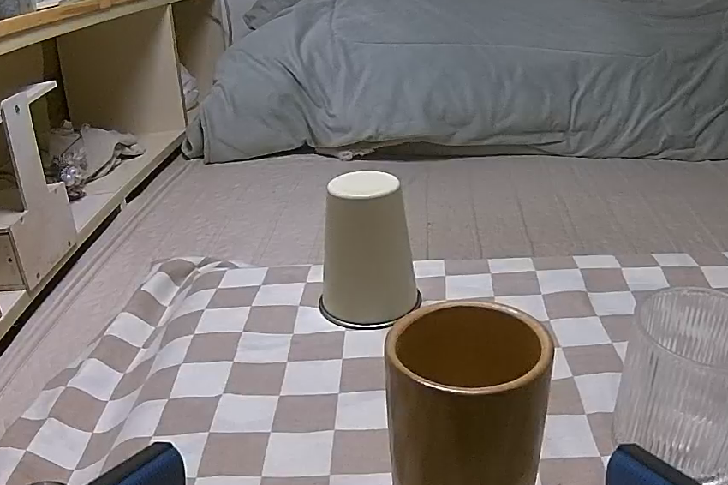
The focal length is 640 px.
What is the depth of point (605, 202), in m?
0.918
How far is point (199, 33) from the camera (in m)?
1.371
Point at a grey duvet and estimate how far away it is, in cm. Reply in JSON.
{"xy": [611, 60], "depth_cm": 108.4}
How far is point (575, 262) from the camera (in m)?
0.575
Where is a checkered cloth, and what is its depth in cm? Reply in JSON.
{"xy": [260, 412], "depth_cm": 41.2}
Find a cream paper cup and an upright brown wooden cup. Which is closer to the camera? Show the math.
Cream paper cup: pixel (367, 247), depth ≈ 48.0 cm
Upright brown wooden cup: pixel (468, 438), depth ≈ 25.0 cm
Comparison: 25.0 < 48.0
Closer to the camera: upright brown wooden cup
